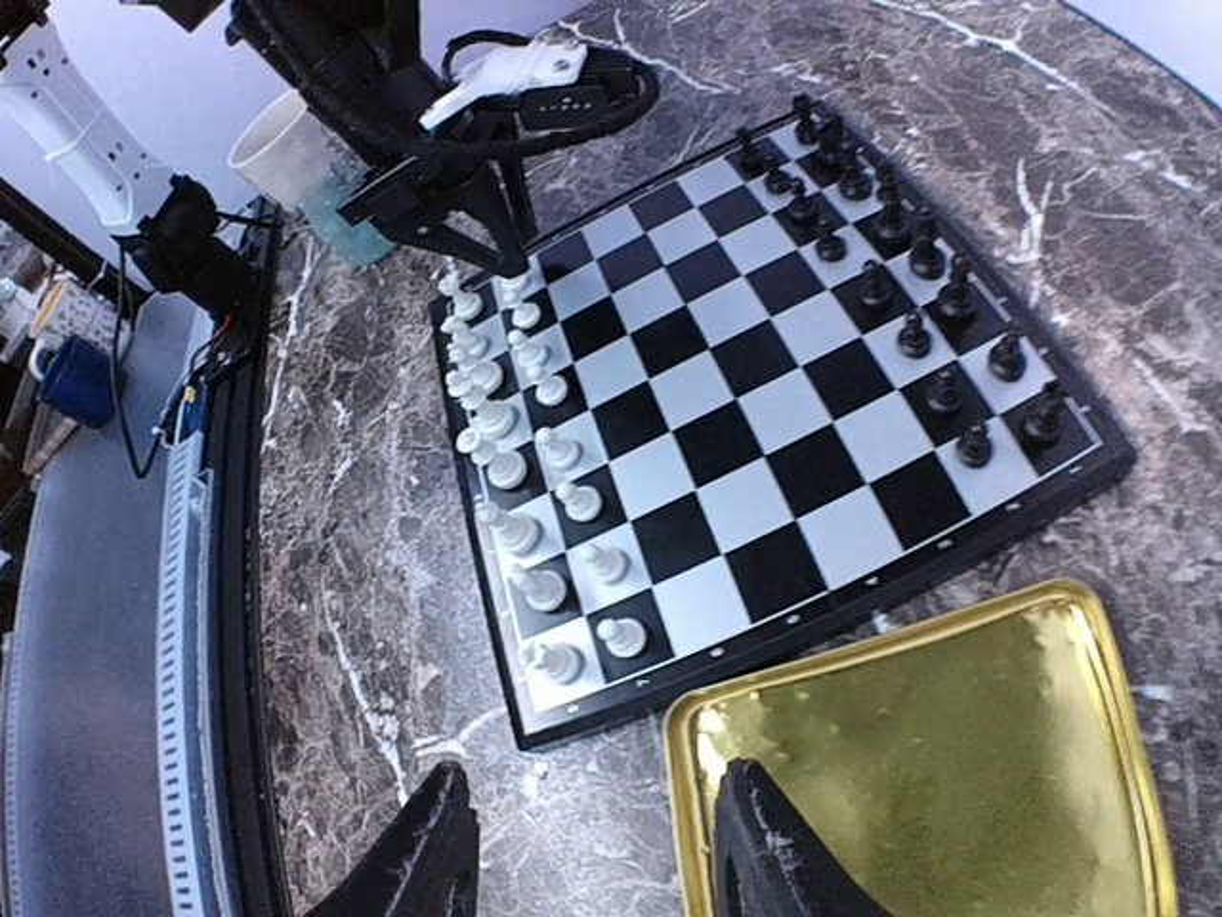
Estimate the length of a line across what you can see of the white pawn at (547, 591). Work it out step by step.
Real span: about 2.1 cm
Edge pixels: (518, 587), (565, 594)
Apparent span = sqrt((565 - 518)^2 + (594 - 587)^2) = 48 px
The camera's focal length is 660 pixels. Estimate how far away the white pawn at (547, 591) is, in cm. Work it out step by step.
Distance from the camera = focal length * real span / apparent span = 660 * 2.1 / 48 = 28.9 cm
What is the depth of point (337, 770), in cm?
30.3
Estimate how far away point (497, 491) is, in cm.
31.7
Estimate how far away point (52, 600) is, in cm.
52.1
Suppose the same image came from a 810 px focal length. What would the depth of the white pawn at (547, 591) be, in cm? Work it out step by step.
Distance from the camera = focal length * real span / apparent span = 810 * 2.1 / 48 = 35.4 cm
